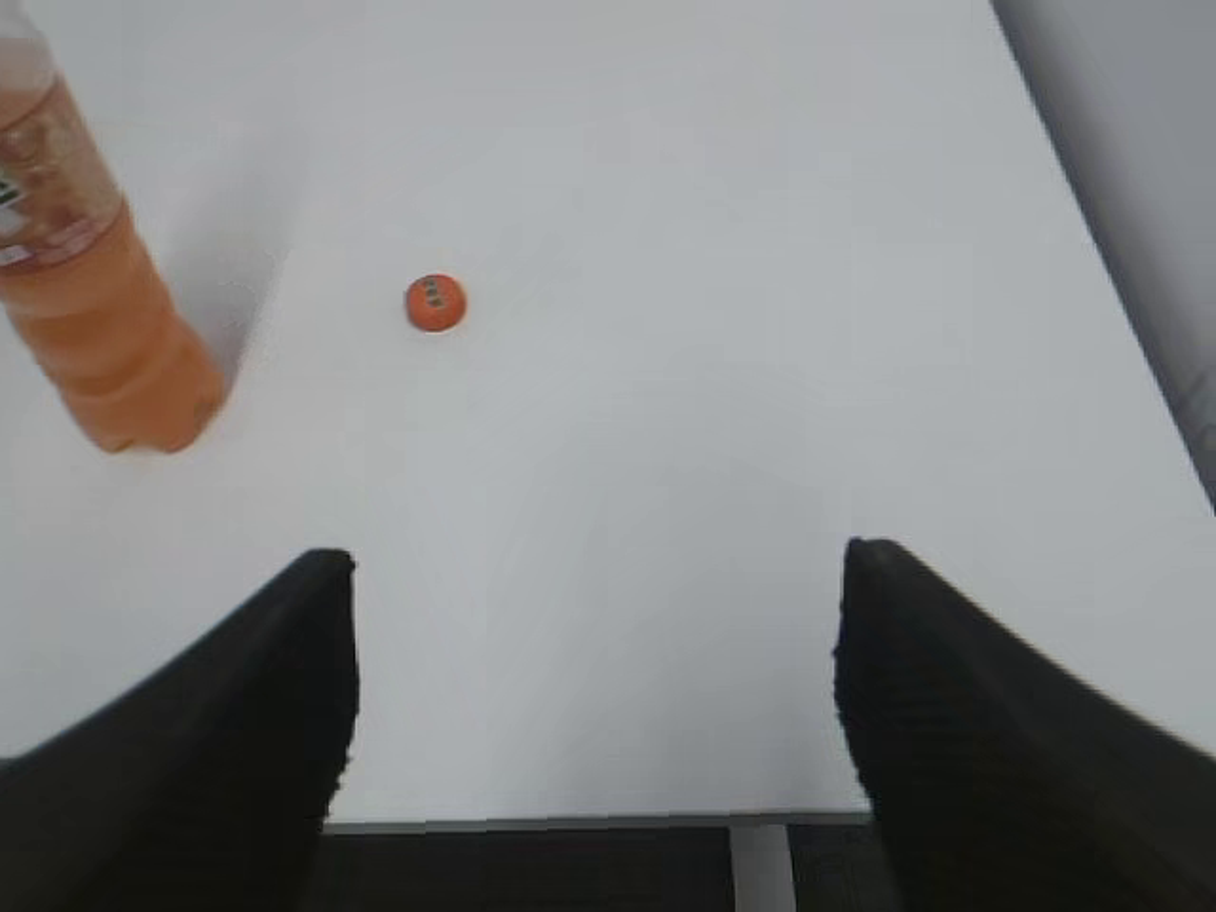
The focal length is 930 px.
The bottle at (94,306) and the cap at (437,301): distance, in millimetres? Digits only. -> 152
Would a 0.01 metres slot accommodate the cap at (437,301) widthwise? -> Nope.
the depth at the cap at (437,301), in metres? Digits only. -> 0.463
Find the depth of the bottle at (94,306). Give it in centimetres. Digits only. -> 36.2
